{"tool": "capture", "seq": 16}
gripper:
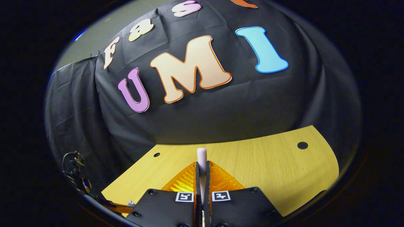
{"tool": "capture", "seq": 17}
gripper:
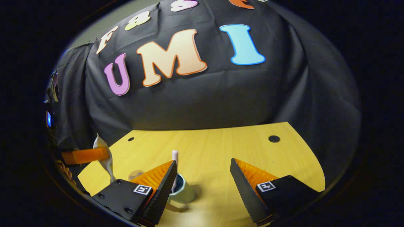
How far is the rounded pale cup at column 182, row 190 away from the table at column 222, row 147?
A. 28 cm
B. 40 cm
A. 28 cm
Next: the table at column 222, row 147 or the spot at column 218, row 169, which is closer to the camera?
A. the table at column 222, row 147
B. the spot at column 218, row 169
B. the spot at column 218, row 169
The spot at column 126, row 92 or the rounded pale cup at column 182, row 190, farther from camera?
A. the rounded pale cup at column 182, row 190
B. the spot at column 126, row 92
B. the spot at column 126, row 92
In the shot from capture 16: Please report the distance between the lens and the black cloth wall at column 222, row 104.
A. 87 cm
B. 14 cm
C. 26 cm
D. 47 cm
D. 47 cm
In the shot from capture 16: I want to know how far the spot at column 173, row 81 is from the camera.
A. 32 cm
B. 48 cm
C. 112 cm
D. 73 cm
B. 48 cm
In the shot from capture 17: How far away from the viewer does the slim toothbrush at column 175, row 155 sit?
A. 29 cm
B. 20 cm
B. 20 cm
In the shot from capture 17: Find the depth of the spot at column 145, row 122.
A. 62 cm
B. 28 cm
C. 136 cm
A. 62 cm
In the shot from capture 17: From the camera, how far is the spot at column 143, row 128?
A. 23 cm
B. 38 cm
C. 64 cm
C. 64 cm
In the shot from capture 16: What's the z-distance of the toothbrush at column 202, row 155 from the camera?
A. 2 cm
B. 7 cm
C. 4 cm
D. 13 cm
D. 13 cm
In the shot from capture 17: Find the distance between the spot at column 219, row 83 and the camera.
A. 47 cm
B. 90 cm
A. 47 cm
